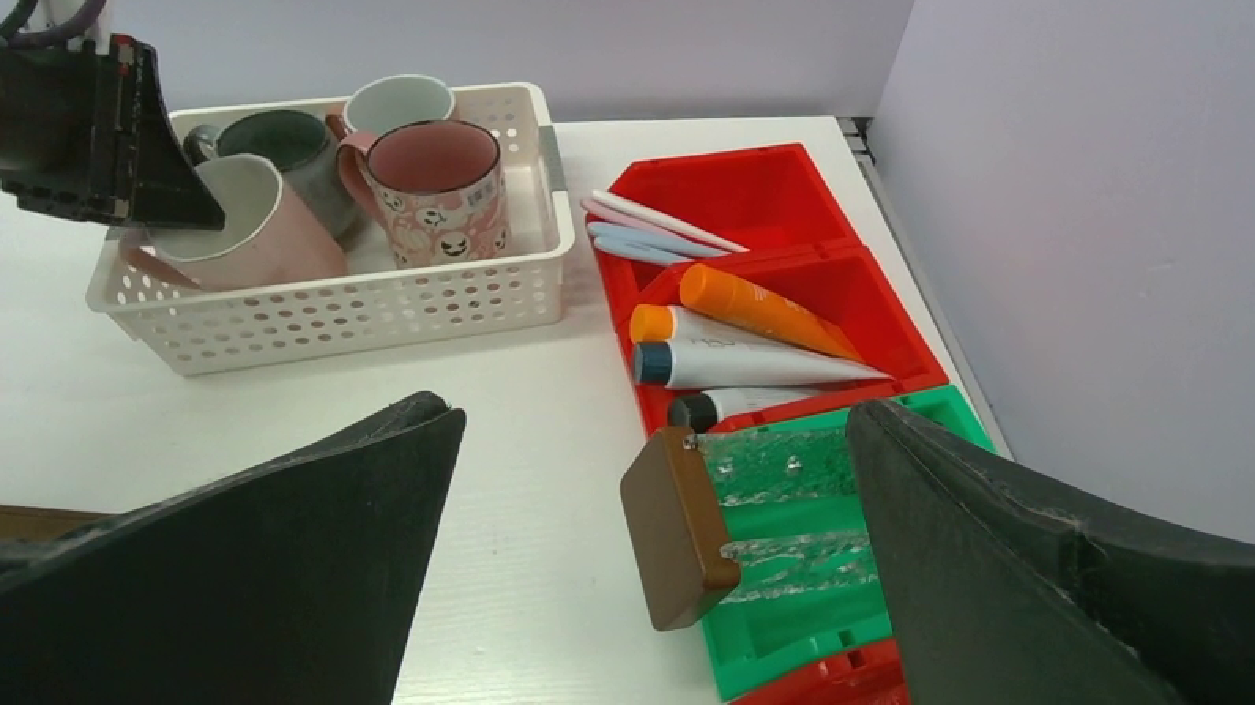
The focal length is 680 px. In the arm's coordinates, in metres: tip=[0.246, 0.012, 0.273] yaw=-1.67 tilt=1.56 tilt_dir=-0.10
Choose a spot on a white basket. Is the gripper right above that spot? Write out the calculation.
White basket: pixel (382, 306)
Where the gripper would land: (629, 683)
Error right in the picture ≈ -0.172 m
Error up in the picture ≈ 0.216 m
Picture right, in the arm's axes = (cos(yaw), sin(yaw)) = (cos(-1.67), sin(-1.67)) = (-0.099, -0.995)
Picture up, in the arm's axes = (-sin(yaw), cos(yaw)) = (0.995, -0.099)
Move = error right · picture right + error up · picture up = -0.172 · (-0.099, -0.995) + 0.216 · (0.995, -0.099) = (0.232, 0.150) m
Goal = tip + move = (0.246, 0.012) + (0.232, 0.150) = (0.478, 0.162) m
Length of the move = √(0.232² + 0.150²) = 0.276 m
Lined up (within 0.02 m)? 0.276 ≥ 0.02, so no
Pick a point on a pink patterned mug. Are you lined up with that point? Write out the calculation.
Pink patterned mug: pixel (420, 172)
Where the gripper would land: (629, 683)
Error right in the picture ≈ -0.146 m
Error up in the picture ≈ 0.275 m
Picture right, in the arm's axes = (cos(yaw), sin(yaw)) = (cos(-1.67), sin(-1.67)) = (-0.099, -0.995)
Picture up, in the arm's axes = (-sin(yaw), cos(yaw)) = (0.995, -0.099)
Move = error right · picture right + error up · picture up = -0.146 · (-0.099, -0.995) + 0.275 · (0.995, -0.099) = (0.288, 0.118) m
Goal = tip + move = (0.246, 0.012) + (0.288, 0.118) = (0.534, 0.130) m
Length of the move = √(0.288² + 0.118²) = 0.311 m
Lined up (within 0.02 m)? 0.311 ≥ 0.02, so no
